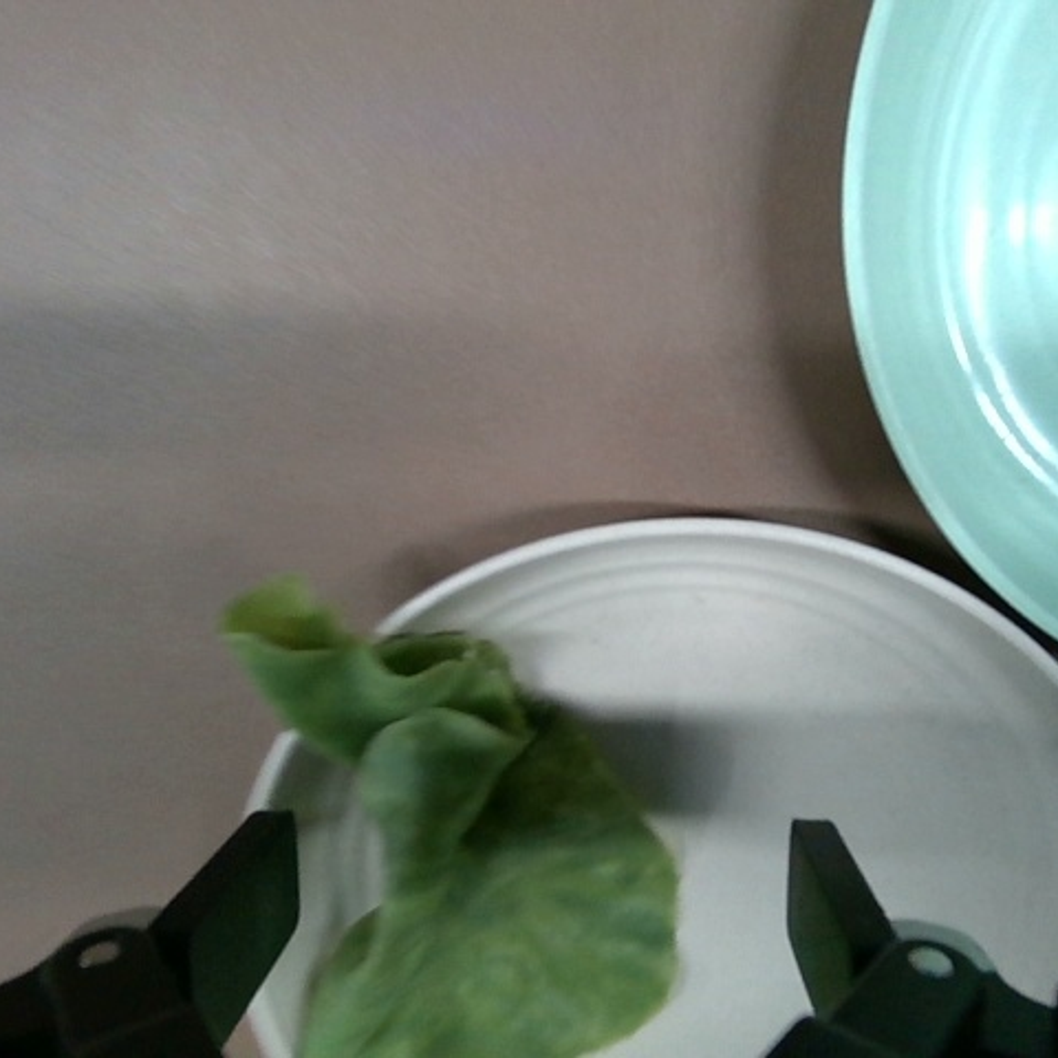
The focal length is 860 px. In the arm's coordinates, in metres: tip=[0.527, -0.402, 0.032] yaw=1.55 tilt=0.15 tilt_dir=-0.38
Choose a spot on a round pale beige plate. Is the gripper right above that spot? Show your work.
Round pale beige plate: pixel (876, 730)
Going straight down, the gripper lands at: (556, 795)
Gap right in the image ~ 0.070 m
Gap up in the image ~ 0.013 m
Image right, in the arm's axes = (cos(yaw), sin(yaw)) = (cos(1.55), sin(1.55)) = (0.021, 1.000)
Image up, in the arm's axes = (-sin(yaw), cos(yaw)) = (-1.000, 0.021)
Move = gap right * image right + gap up * image up = 0.070 * (0.021, 1.000) + 0.013 * (-1.000, 0.021) = (-0.012, 0.070) m
Goal = tip + move = (0.527, -0.402) + (-0.012, 0.070) = (0.515, -0.332) m
Distance to move = sqrt((-0.012)**2 + 0.070**2) = 0.071 m
Lined up (within 0.02 m)? 0.071 >= 0.02, so no
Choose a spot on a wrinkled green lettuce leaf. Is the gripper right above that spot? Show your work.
Wrinkled green lettuce leaf: pixel (483, 907)
Going straight down, the gripper lands at: (556, 795)
Gap right in the image ~ -0.017 m
Gap up in the image ~ -0.026 m
Image right, in the arm's axes = (cos(yaw), sin(yaw)) = (cos(1.55), sin(1.55)) = (0.021, 1.000)
Image up, in the arm's axes = (-sin(yaw), cos(yaw)) = (-1.000, 0.021)
Move = gap right * image right + gap up * image up = -0.017 * (0.021, 1.000) + (-0.026) * (-1.000, 0.021) = (0.026, -0.018) m
Goal = tip + move = (0.527, -0.402) + (0.026, -0.018) = (0.553, -0.420) m
Distance to move = sqrt(0.026**2 + (-0.018)**2) = 0.032 m
Lined up (within 0.02 m)? 0.032 >= 0.02, so no
